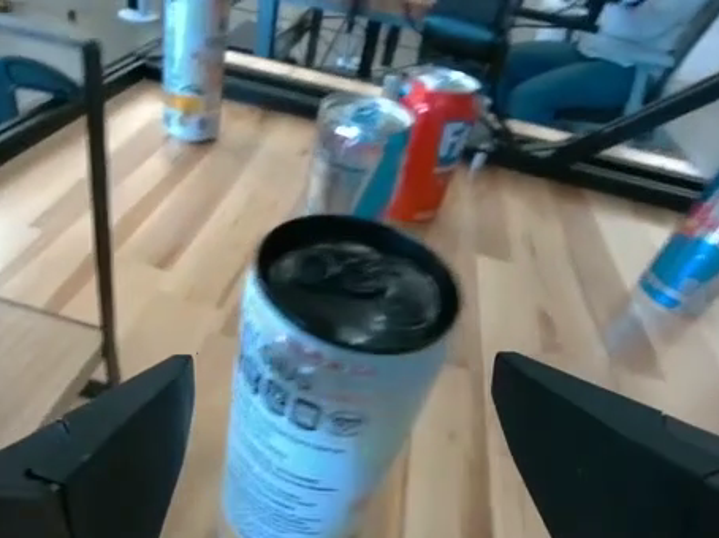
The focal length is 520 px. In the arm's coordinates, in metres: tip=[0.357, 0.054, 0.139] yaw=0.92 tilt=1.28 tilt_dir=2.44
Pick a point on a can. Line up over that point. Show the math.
Can: pixel (338, 397)
Where the gripper would land: (345, 387)
Error right in the picture ≈ 0.000 m
Error up in the picture ≈ 0.005 m
Picture right, in the arm's axes = (cos(yaw), sin(yaw)) = (cos(0.92), sin(0.92)) = (0.606, 0.796)
Picture up, in the arm's axes = (-sin(yaw), cos(yaw)) = (-0.796, 0.606)
Move = error right * picture right + error up * picture up = 0.000 * (0.606, 0.796) + 0.005 * (-0.796, 0.606) = (-0.004, 0.003) m
Target = tip + move = (0.357, 0.054) + (-0.004, 0.003) = (0.353, 0.057) m
Length of the move = sqrt((-0.004)^2 + 0.003^2) = 0.005 m
Already lined up (within 0.02 m)? 0.005 < 0.02, so yes
